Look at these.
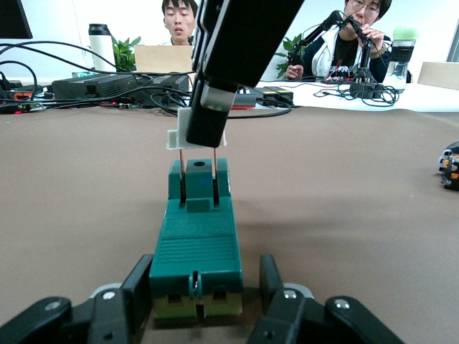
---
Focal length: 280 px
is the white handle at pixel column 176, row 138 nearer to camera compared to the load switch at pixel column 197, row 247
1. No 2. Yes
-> 1
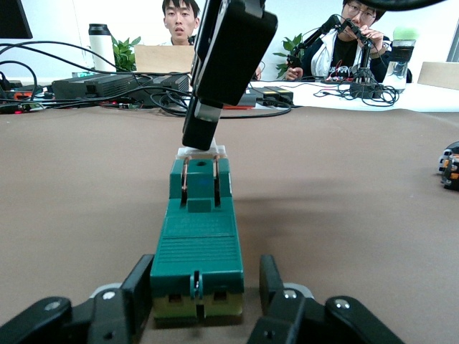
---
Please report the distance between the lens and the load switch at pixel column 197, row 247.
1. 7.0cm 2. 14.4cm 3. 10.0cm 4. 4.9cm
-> 2
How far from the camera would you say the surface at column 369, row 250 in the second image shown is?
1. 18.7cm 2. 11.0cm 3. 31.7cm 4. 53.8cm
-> 1
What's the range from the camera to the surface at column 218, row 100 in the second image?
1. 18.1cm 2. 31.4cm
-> 1
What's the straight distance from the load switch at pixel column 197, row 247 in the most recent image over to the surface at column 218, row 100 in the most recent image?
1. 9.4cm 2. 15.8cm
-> 1
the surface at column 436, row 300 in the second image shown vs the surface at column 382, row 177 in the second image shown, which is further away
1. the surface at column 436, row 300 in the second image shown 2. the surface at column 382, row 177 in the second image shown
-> 2
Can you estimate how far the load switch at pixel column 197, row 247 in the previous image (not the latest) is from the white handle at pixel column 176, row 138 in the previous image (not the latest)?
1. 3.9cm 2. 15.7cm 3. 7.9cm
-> 3
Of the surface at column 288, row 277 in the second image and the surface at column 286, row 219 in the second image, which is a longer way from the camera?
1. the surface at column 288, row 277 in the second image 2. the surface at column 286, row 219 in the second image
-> 2
